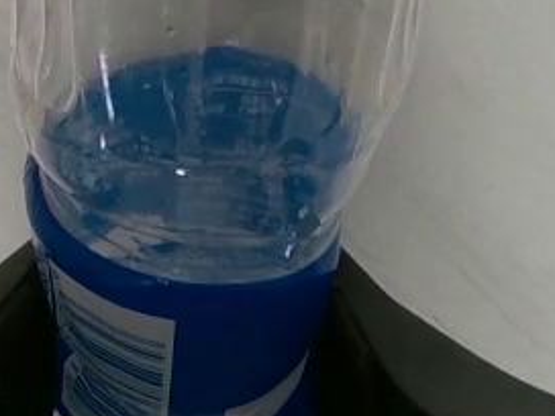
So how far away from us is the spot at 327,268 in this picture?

Roughly 11.7cm from the viewpoint.

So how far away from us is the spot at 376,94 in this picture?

Roughly 18.8cm from the viewpoint.

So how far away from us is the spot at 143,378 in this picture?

Roughly 11.2cm from the viewpoint.

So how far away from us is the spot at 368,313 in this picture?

Roughly 10.3cm from the viewpoint.

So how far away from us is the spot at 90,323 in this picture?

Roughly 11.0cm from the viewpoint.

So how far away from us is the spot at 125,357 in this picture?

Roughly 11.1cm from the viewpoint.

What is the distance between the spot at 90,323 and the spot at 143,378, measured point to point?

~1.1cm

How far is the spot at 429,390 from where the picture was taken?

Its depth is about 7.9cm.

